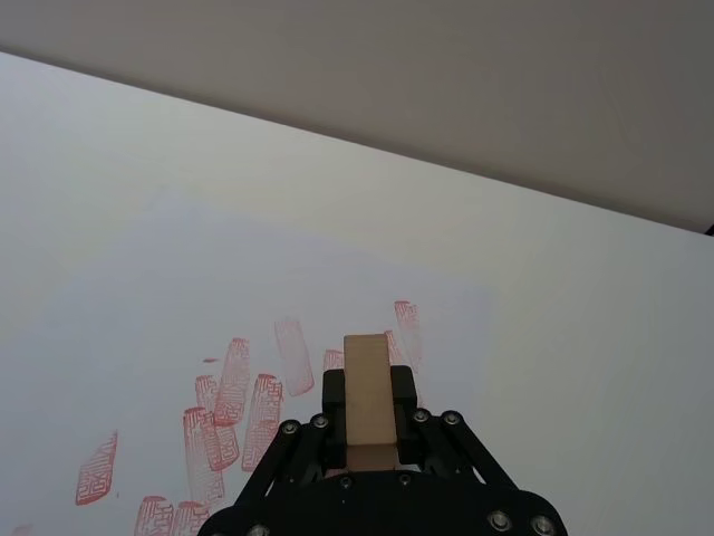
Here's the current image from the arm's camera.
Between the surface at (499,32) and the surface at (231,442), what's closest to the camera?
the surface at (231,442)
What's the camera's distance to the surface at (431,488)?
4.6 inches
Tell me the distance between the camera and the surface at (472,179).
12.1 inches
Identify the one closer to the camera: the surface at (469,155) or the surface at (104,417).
the surface at (104,417)
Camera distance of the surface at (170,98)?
13.8 inches
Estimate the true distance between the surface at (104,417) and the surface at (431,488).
6.0 inches
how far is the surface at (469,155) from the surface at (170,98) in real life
9.4 inches
